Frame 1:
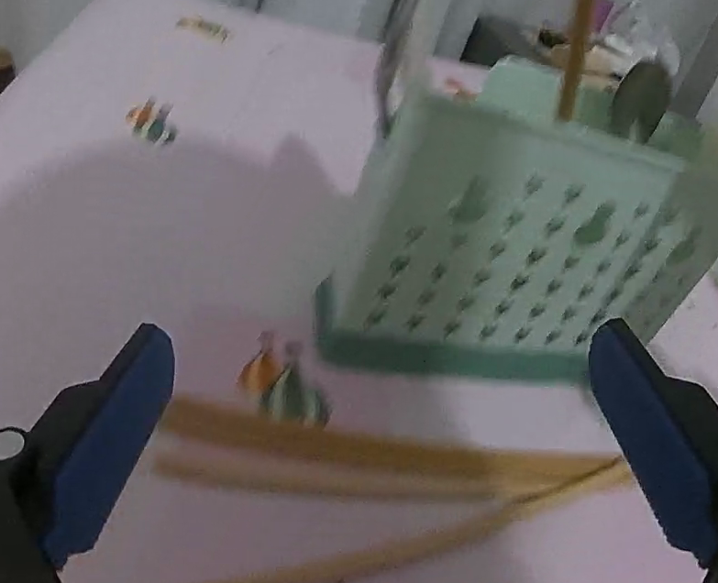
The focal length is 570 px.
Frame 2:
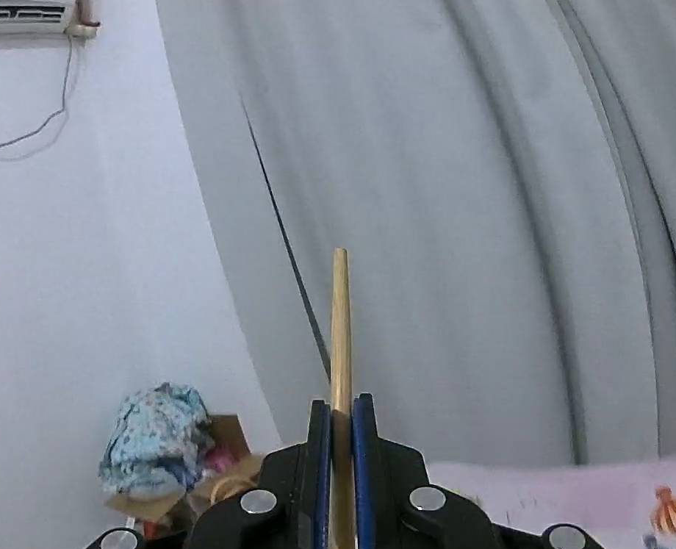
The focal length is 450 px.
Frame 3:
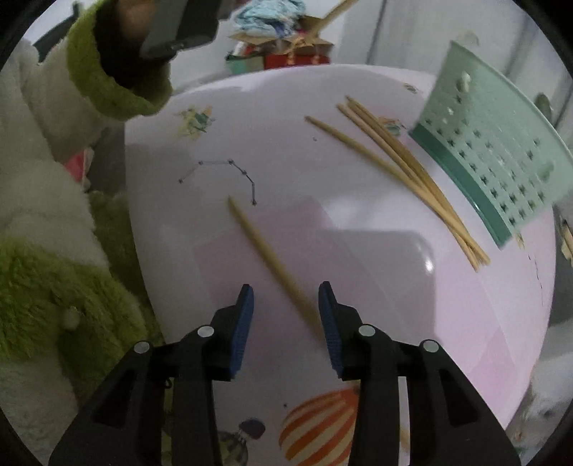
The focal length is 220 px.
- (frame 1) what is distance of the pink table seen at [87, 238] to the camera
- 26.4 cm
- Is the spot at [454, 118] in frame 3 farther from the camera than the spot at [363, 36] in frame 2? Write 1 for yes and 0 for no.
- 0
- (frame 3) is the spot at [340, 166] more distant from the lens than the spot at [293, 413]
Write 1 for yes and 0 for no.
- 1
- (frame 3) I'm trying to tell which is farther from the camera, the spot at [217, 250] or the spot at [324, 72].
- The spot at [324, 72]
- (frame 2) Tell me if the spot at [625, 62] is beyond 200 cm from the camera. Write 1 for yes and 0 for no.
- 0
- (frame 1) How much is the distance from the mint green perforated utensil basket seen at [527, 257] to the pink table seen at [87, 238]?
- 21.1 cm
